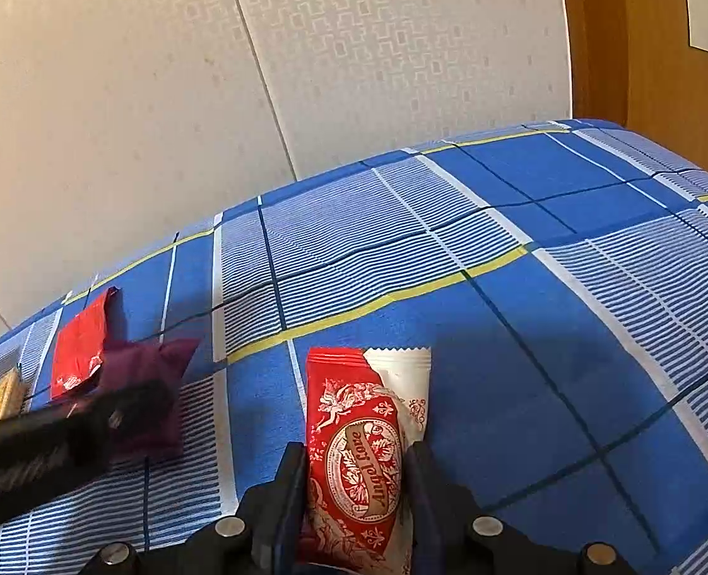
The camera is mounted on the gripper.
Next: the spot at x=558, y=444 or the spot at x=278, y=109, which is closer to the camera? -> The spot at x=558, y=444
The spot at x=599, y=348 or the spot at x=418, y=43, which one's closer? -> The spot at x=599, y=348
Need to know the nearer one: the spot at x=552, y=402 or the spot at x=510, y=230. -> The spot at x=552, y=402
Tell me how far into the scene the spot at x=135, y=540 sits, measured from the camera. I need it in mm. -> 115 mm
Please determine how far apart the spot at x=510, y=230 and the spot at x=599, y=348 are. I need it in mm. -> 94 mm
